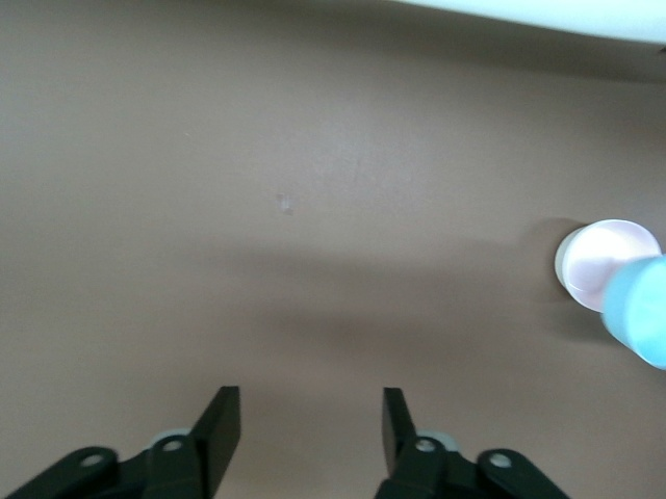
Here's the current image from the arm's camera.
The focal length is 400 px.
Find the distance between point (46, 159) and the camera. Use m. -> About 0.543 meters.
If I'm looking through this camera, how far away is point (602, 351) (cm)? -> About 56.4 centimeters.
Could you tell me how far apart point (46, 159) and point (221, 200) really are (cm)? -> About 24.5 centimeters.
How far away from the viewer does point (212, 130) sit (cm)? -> About 53.2 centimeters.
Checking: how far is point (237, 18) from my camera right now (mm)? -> About 513 millimeters.
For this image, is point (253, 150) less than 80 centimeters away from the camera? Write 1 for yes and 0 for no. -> 1
